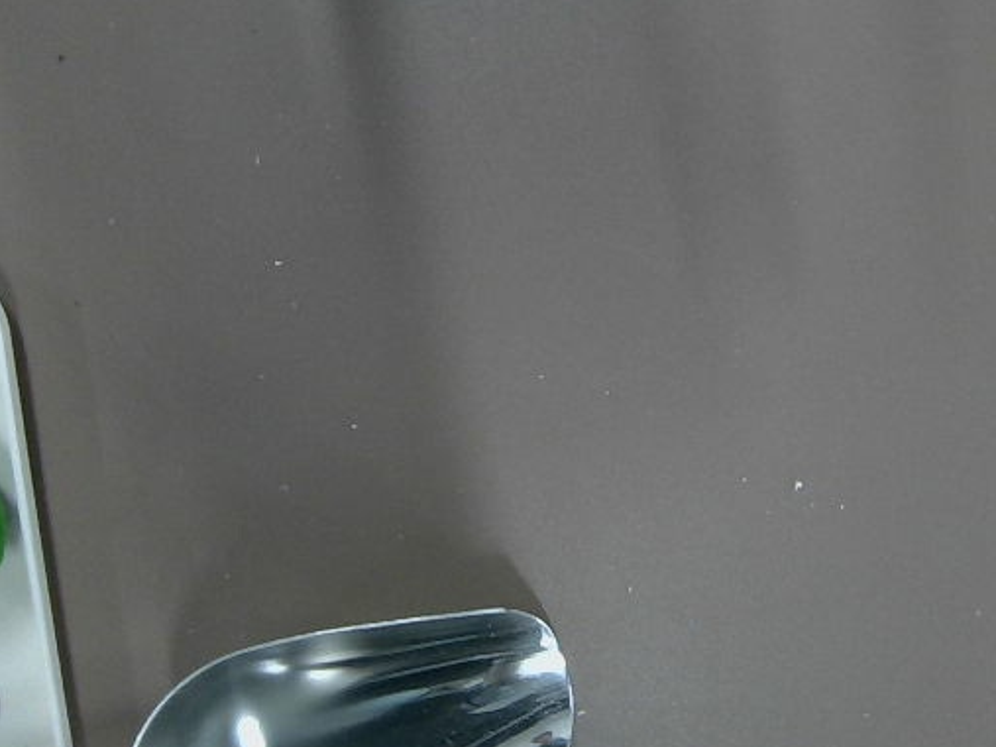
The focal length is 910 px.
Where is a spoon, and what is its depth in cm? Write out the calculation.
Location: (425, 726)
Edges: (144, 724), (570, 724)
Size in pixels = 570 - 144 = 426 px
Real size ≈ 14.2 cm
Distance = focal length × real size / size in pixels = 910 × 14.2 / 426 = 30.3 cm
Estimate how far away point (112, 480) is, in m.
0.33
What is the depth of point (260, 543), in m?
0.33
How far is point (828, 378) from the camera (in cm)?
32.2
